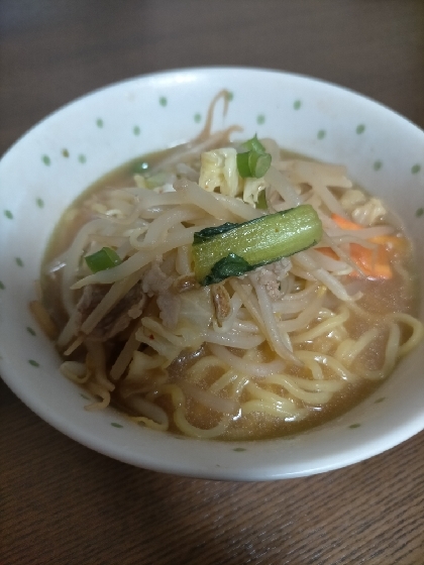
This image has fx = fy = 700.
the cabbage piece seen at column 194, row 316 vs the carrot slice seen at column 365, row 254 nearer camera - the cabbage piece
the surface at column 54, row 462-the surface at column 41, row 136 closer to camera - the surface at column 54, row 462
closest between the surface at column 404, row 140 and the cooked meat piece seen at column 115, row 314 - the cooked meat piece seen at column 115, row 314
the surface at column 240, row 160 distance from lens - 32 centimeters
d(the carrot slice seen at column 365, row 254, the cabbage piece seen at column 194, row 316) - 10 centimeters
